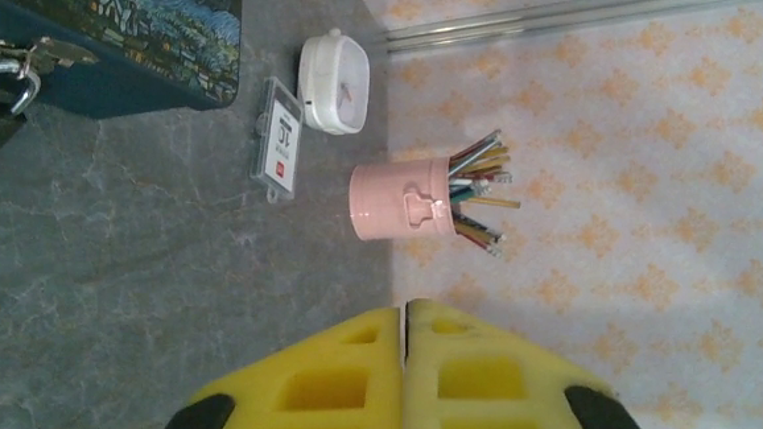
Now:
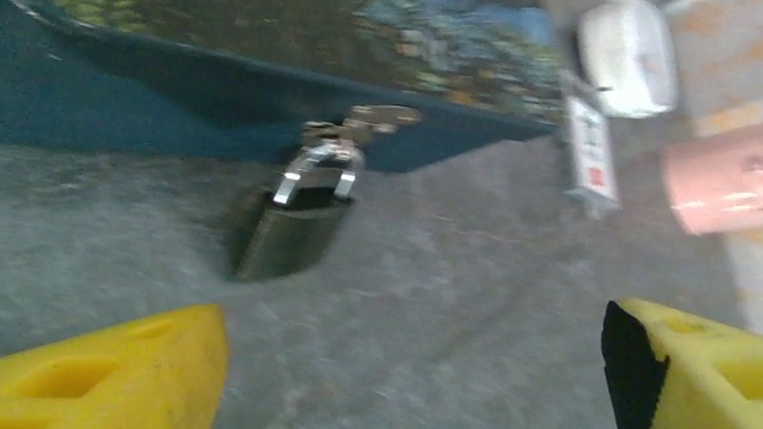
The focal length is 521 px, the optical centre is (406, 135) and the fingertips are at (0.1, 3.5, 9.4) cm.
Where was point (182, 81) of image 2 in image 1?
out of view
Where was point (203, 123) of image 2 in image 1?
out of view
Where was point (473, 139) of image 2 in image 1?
[156, 99]
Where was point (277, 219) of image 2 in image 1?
out of view
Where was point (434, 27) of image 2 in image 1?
[130, 0]
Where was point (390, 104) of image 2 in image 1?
[67, 41]
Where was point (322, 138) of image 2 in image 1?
[5, 58]
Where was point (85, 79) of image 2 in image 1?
out of view
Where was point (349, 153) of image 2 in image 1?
[28, 76]
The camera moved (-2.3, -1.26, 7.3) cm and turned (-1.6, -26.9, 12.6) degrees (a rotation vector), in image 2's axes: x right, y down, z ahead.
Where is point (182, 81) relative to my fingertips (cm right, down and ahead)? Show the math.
Same point in image 1: out of view, so can't triangulate
Depth by eye ≈ 10.1 cm
Right of the camera = (x − centre x) × depth / focal length = (182 − 406) × 10.1 / 521 = -4.3 cm
Down from the camera = (y − centre y) × depth / focal length = (81 − 135) × 10.1 / 521 = -1.0 cm
From the fingertips = (right, down, depth) − fingertips = (-4.3, -1.0, 10.1) − (0.1, 3.5, 9.4) = (-4.4, -4.5, 0.7) cm
Would the fingertips close on that exact spot? no
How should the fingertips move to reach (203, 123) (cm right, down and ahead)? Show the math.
Same point in image 1: out of view, so can't triangulate
Depth by eye ≈ 12.8 cm
Right of the camera = (x − centre x) × depth / focal length = (203 − 406) × 12.8 / 521 = -5.0 cm
Down from the camera = (y − centre y) × depth / focal length = (123 − 135) × 12.8 / 521 = -0.3 cm
From the fingertips = (right, down, depth) − fingertips = (-5.0, -0.3, 12.8) − (0.1, 3.5, 9.4) = (-5.1, -3.8, 3.4) cm
Would the fingertips close on that exact spot? no
